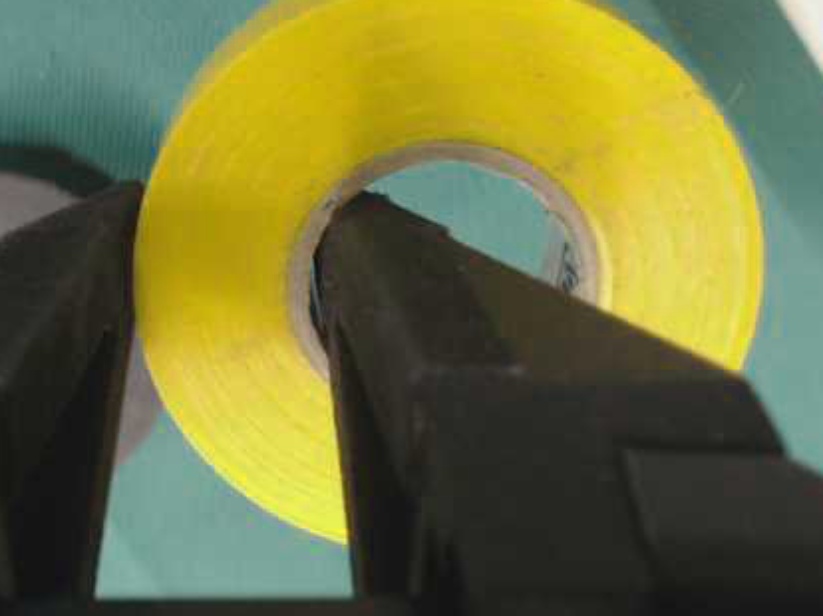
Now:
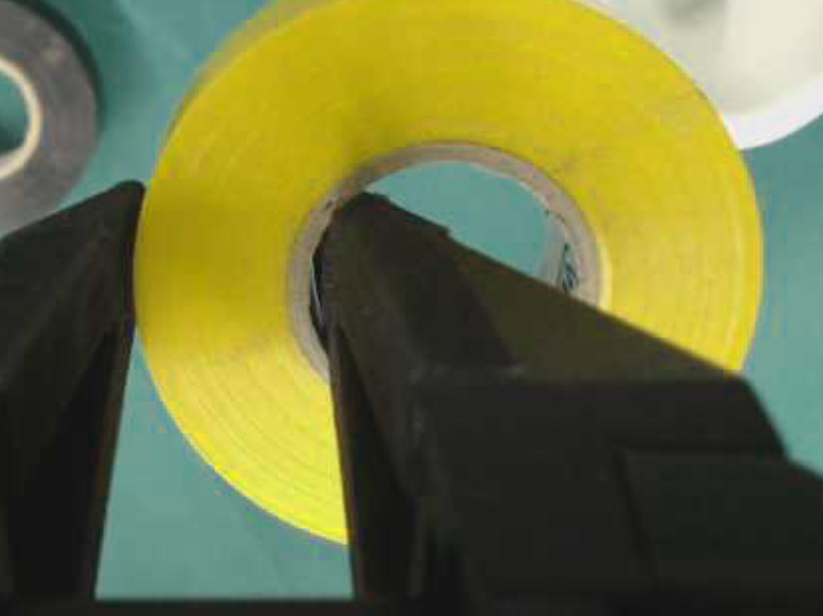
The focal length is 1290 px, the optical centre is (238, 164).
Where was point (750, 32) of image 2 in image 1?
out of view
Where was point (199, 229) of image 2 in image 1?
moved
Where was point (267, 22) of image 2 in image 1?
moved
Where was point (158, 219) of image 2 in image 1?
moved
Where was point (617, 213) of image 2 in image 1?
moved
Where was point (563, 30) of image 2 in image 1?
moved
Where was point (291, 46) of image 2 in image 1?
moved
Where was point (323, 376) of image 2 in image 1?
moved
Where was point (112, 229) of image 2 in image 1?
on the gripper
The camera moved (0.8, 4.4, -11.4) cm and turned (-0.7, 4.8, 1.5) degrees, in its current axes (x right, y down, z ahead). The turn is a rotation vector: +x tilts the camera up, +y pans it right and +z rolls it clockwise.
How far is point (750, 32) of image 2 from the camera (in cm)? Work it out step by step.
In image 1: out of view, so can't triangulate
Depth by eye ≈ 33.9 cm
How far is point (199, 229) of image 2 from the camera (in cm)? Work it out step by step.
In image 1: it moved, so can't triangulate
Depth by eye ≈ 14.0 cm
